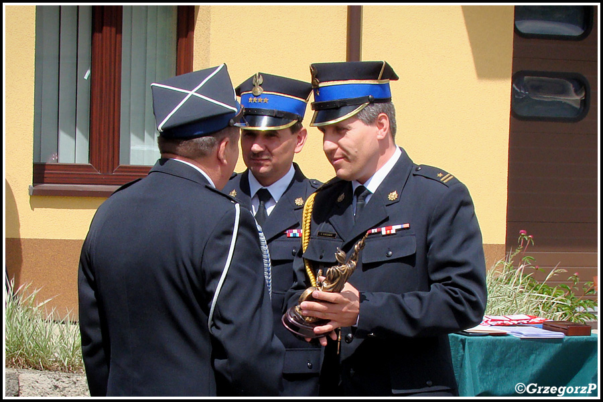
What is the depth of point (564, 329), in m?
6.34
